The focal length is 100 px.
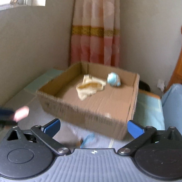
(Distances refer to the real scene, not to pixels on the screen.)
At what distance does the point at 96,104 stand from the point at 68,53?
552 millimetres

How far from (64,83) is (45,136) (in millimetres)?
325

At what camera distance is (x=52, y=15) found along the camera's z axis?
1.448ft

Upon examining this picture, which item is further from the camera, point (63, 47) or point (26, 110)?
point (63, 47)

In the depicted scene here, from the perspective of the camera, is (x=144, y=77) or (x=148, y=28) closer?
(x=148, y=28)

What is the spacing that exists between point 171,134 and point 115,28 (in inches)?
30.95

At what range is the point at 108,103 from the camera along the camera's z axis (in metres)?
0.327

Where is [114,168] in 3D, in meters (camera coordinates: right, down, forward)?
(0.011, 0.037, 0.038)

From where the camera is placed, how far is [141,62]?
976 millimetres

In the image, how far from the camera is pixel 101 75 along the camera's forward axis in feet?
1.436

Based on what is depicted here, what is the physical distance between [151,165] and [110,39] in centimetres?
74.5

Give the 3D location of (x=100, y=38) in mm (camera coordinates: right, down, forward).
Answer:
(63, -356, 633)

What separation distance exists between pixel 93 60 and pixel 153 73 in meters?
0.711

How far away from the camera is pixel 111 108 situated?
1.015 feet

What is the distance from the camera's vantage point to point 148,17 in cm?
69.0

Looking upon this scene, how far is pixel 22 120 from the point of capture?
0.269 metres

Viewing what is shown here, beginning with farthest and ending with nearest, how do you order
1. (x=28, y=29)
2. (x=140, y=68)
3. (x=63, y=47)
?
(x=140, y=68)
(x=63, y=47)
(x=28, y=29)

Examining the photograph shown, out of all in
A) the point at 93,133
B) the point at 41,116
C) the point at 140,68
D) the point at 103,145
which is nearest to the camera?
the point at 103,145

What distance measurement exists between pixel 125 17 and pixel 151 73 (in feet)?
2.133

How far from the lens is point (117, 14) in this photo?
1.981 feet

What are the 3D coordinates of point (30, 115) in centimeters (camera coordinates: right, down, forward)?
(-19.5, 7.7, 28.7)

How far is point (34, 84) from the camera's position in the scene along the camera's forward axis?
16.78 inches

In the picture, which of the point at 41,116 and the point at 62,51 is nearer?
the point at 41,116
